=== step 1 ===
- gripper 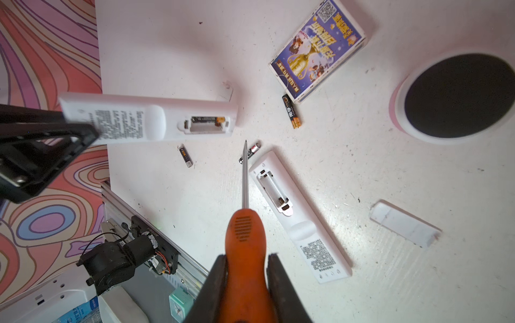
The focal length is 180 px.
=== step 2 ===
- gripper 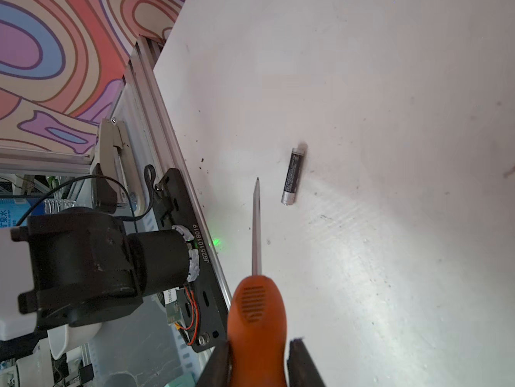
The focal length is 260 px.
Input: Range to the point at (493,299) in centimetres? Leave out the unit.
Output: 13.0
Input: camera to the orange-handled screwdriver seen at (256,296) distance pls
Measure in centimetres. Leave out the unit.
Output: 9.7
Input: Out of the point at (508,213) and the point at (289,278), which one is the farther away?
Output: point at (289,278)
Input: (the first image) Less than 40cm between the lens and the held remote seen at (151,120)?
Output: yes
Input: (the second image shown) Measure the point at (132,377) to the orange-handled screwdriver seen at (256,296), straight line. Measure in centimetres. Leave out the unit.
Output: 44.3
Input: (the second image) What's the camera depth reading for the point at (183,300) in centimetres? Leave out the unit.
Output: 29.9
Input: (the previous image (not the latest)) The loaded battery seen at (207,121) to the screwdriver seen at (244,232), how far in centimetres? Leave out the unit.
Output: 17.2
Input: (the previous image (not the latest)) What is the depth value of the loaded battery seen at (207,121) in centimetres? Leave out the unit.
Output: 23.6
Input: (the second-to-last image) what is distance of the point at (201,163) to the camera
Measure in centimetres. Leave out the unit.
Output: 35.0
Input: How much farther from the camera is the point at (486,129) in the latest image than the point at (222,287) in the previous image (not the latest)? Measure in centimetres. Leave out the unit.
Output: 6.1
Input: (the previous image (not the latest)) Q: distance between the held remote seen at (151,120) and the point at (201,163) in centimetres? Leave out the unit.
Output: 16.1
